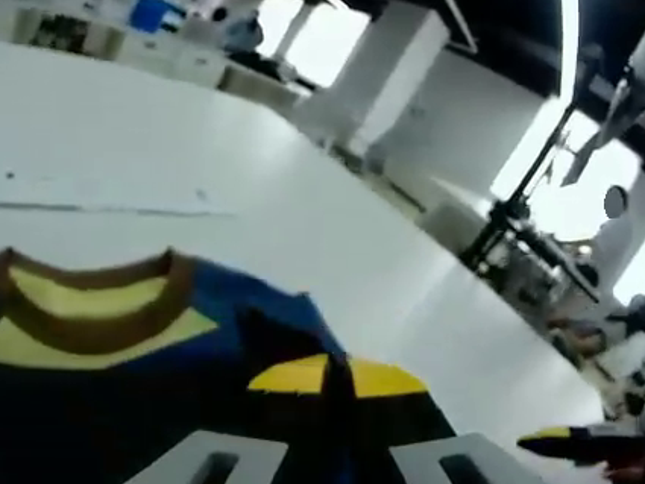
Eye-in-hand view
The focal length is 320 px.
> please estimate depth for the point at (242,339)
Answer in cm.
19.2 cm.
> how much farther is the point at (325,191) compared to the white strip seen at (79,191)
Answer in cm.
33.0 cm.
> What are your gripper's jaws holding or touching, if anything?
Apparently a dark part of the garment
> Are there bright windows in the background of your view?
Yes, several
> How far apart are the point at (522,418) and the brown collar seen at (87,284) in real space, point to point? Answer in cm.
40.0 cm.
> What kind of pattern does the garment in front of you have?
Color blocks in yellow, blue and black
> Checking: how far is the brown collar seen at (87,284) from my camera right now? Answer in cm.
15.3 cm.
